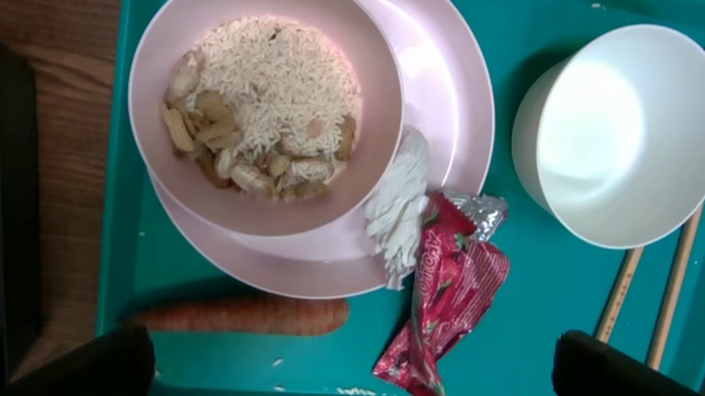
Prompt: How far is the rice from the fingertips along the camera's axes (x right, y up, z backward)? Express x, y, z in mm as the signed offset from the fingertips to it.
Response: -38, 99, -118

